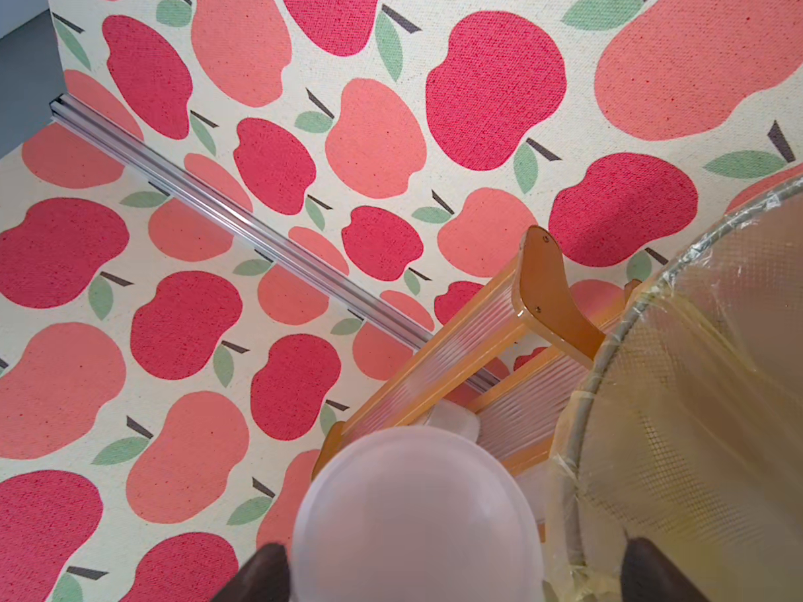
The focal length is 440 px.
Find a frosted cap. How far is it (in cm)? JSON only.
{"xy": [418, 564], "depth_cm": 8.6}
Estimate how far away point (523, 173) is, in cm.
55.7
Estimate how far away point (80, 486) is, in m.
0.633
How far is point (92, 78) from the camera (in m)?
0.727
